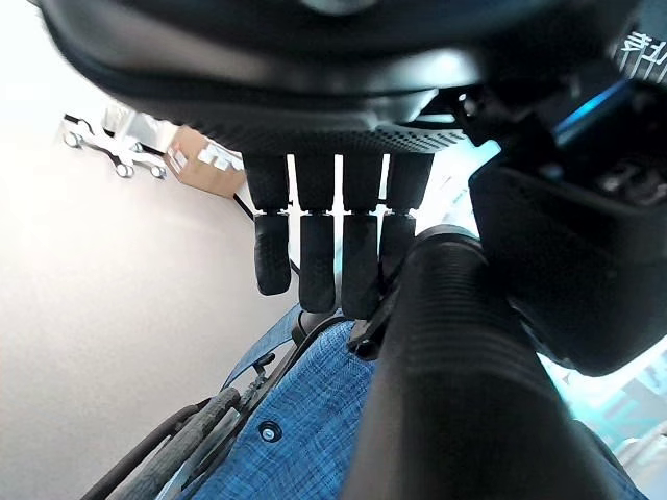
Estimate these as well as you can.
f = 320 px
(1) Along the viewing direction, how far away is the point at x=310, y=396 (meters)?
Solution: Close to 0.147 meters.
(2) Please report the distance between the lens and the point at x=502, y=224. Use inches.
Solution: Maybe 2.5 inches.
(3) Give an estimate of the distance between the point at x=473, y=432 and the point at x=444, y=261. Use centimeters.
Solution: Best guess: 4.2 centimeters.
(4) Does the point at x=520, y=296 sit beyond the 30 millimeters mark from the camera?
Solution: yes
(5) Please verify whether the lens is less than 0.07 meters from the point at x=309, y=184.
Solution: no
